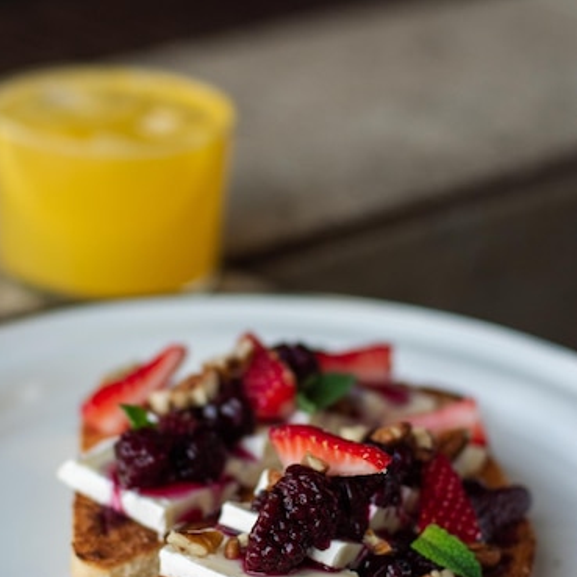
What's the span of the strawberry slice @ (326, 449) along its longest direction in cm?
3.1 cm

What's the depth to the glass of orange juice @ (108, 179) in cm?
74.6 cm

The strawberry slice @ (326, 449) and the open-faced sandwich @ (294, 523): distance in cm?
3.0 cm

